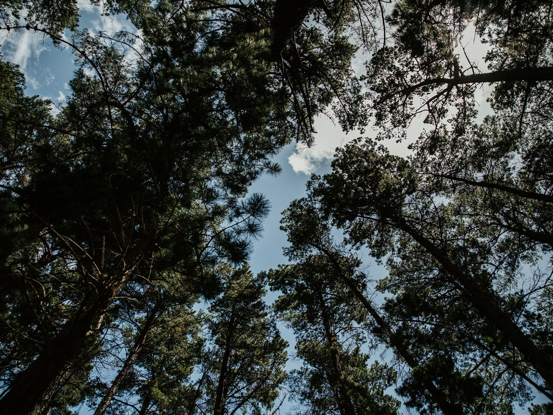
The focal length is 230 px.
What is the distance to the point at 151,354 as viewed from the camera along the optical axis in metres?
8.06

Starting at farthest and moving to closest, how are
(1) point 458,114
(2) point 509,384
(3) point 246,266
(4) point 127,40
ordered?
(3) point 246,266 → (1) point 458,114 → (2) point 509,384 → (4) point 127,40

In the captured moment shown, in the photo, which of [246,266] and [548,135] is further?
[246,266]

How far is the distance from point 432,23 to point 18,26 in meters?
8.65

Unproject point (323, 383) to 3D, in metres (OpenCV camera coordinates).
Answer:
(1.58, 5.88, 7.65)

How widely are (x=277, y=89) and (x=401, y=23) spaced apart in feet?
13.0

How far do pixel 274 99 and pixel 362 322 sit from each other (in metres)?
7.91

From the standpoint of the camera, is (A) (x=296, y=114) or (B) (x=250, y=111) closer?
(B) (x=250, y=111)

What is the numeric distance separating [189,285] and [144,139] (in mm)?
2668

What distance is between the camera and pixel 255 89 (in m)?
4.42

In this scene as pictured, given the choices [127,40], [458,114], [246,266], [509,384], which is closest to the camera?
[127,40]

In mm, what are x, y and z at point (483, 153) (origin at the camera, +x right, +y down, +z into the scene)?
(6143, -1612, 6798)

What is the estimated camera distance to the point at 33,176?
3193 mm

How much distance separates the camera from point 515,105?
6430mm

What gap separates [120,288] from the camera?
304cm

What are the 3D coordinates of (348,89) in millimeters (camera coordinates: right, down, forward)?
(2103, -3447, 6655)

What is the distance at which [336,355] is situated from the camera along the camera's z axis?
318 inches

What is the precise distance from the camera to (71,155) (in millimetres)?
3990

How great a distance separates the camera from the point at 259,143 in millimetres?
5199

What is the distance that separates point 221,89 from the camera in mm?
4521

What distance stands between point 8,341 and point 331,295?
8817mm

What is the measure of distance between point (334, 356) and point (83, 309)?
8215 millimetres
